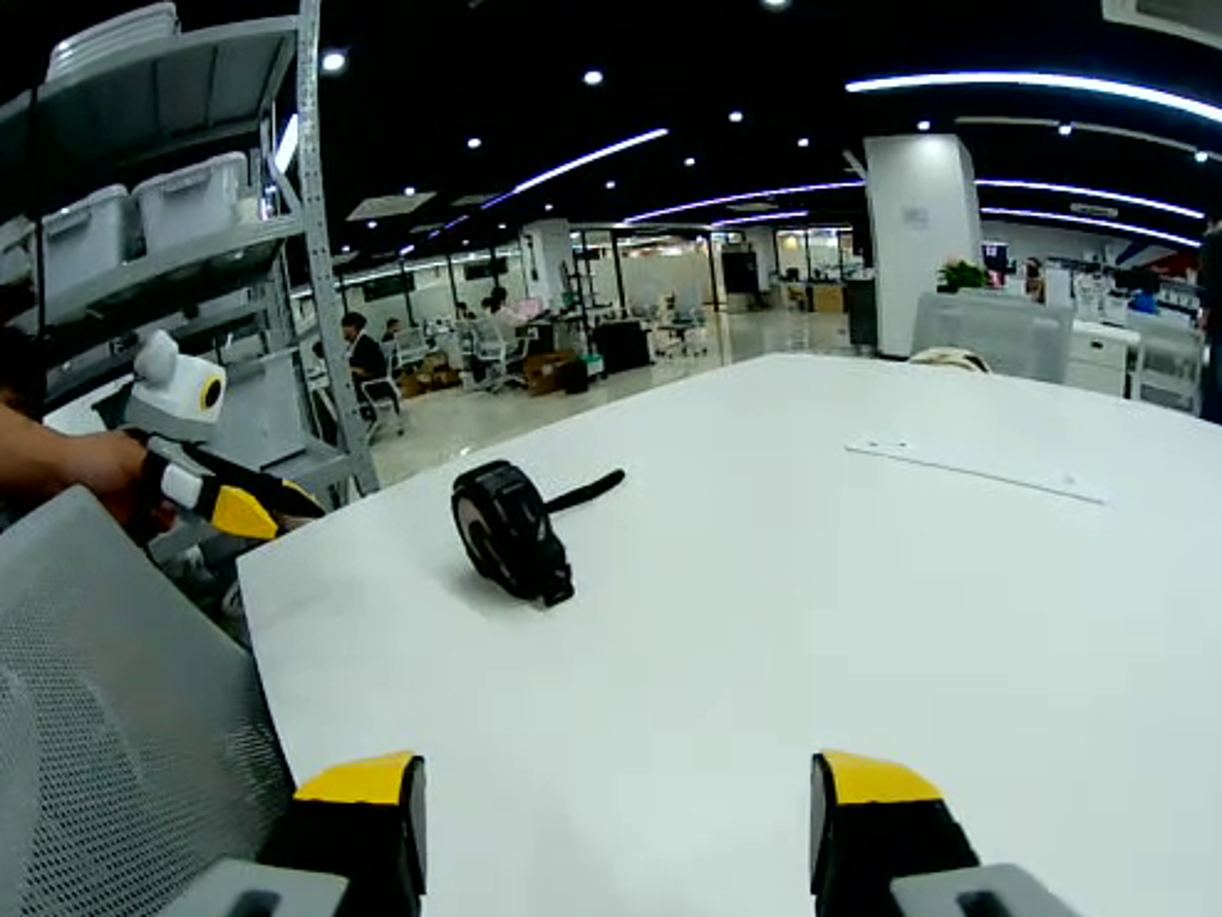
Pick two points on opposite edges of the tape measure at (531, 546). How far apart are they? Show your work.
True size ≈ 7.8 cm
Edge pixels: (527, 599), (537, 485)
Size in the image = √((537 - 527)² + (599 - 485)²) = 114 px
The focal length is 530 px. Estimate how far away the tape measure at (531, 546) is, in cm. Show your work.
Distance = focal length · true size / size in the image = 530 · 7.8 / 114 = 36.3 cm
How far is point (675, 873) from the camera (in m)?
0.16
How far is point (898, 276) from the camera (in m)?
4.33
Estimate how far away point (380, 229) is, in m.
5.12
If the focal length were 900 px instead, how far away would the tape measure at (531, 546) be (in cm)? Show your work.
Distance = focal length · true size / size in the image = 900 · 7.8 / 114 = 61.6 cm
